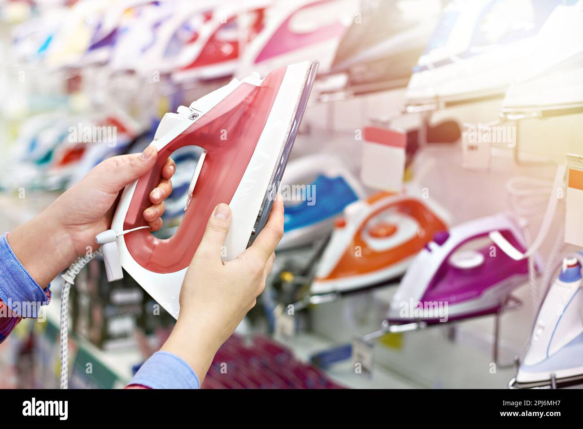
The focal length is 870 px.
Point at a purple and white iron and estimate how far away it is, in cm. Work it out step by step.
Pixel: (460, 274)
Edge pixels: (387, 317), (524, 237)
Size in the image = sqrt((524 - 387)^2 + (317 - 237)^2) = 159 px
Actual size: about 21.9 cm
Depth = focal length * actual size / size in the image = 870 * 21.9 / 159 = 119.8 cm
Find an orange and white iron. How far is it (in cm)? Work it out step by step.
Pixel: (376, 242)
Edge pixels: (310, 289), (435, 202)
Size in the image = sqrt((435 - 310)^2 + (289 - 202)^2) = 152 px
Actual size: about 23.6 cm
Depth = focal length * actual size / size in the image = 870 * 23.6 / 152 = 135.1 cm
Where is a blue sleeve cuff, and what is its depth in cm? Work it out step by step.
Pixel: (165, 373)
Edge pixels: (137, 371), (197, 377)
Size in the image = sqrt((197 - 137)^2 + (377 - 371)^2) = 60 px
Actual size: about 6.2 cm
Depth = focal length * actual size / size in the image = 870 * 6.2 / 60 = 89.9 cm
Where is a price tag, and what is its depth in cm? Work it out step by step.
Pixel: (384, 159)
Edge pixels: (383, 128), (384, 190)
Size in the image = sqrt((384 - 383)^2 + (190 - 128)^2) = 62 px
Actual size: about 8.3 cm
Depth = focal length * actual size / size in the image = 870 * 8.3 / 62 = 116.5 cm
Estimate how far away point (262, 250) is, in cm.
98.4
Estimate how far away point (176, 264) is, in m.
1.031
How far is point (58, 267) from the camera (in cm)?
108.3
